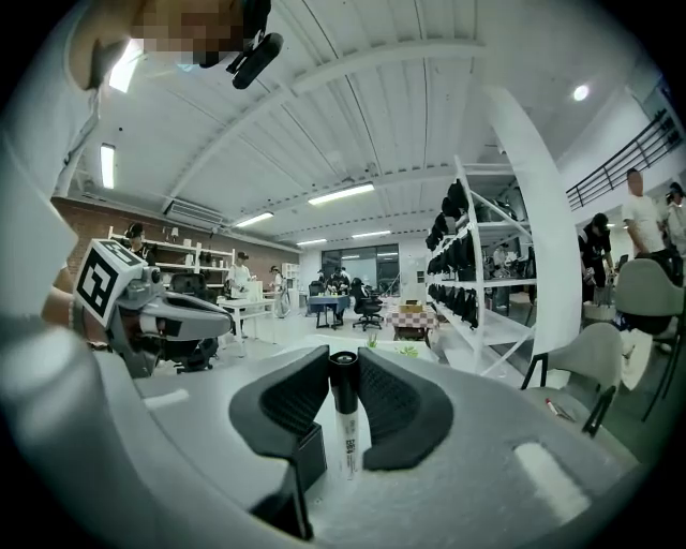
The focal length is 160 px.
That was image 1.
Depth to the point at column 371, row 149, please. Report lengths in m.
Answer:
approx. 1.92 metres
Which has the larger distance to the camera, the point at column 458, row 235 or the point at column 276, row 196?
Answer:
the point at column 276, row 196
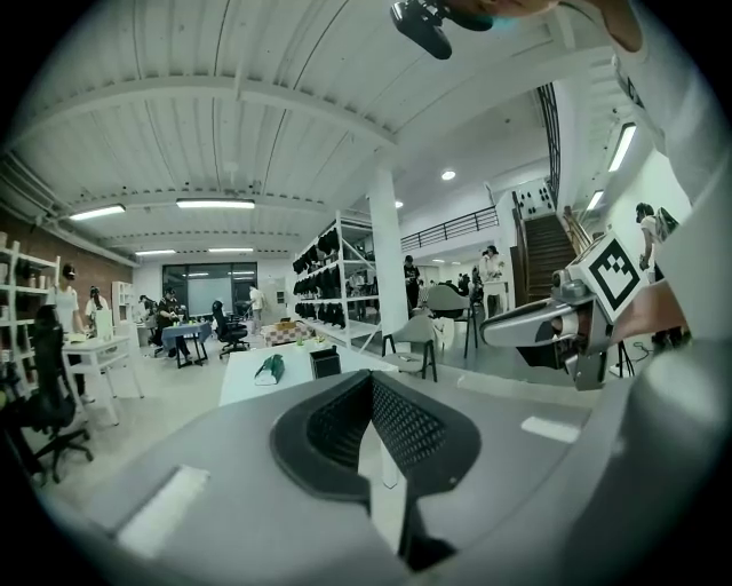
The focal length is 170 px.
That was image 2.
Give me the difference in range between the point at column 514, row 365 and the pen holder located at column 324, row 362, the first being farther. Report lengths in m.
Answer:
approx. 0.73 metres
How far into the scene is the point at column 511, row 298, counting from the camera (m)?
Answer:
approx. 2.33 metres
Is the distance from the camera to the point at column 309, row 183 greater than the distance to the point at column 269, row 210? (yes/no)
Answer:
no
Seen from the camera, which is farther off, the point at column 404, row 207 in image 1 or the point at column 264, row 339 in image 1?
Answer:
the point at column 404, row 207 in image 1
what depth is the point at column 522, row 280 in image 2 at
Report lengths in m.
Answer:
approx. 2.24 metres
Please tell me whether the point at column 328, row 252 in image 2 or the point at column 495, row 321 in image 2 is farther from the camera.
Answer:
the point at column 328, row 252 in image 2
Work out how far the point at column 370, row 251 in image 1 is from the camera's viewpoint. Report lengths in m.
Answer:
approx. 4.65 metres
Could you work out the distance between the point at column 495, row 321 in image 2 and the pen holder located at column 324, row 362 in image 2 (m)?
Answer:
approx. 0.48 metres
